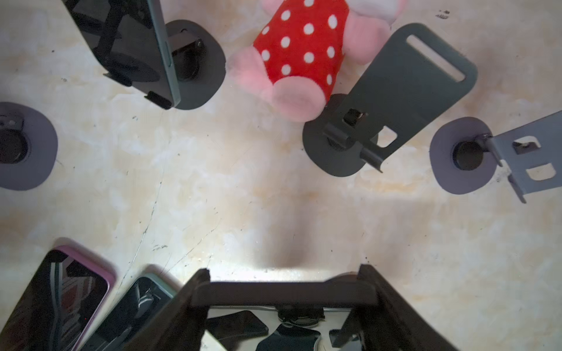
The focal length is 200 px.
(1) If the image is given a quarter turn counterclockwise, would the pink plush toy end up below or above the phone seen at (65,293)?
Solution: Above.
(2) Flicking between left and right images of a stereo camera here, which would appear to jump more: the phone or the black glossy-screened smartphone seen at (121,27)?
Solution: The black glossy-screened smartphone.
(3) Moving rightward in the image from the pink plush toy, is the gripper heading toward or away from the phone?
Solution: Away from.
(4) Suppose the lens is sharp at the distance of the black glossy-screened smartphone. Is the phone blurry from being in front of the focus or behind the focus?
Solution: Behind the focus.
(5) Would the horizontal pixel coordinate of the centre be smaller than that of the black glossy-screened smartphone?
Solution: No.
(6) Facing the same way as the lens, would the grey sheet-metal stand seen at (402,93) be off to your right or left?
Solution: Right.
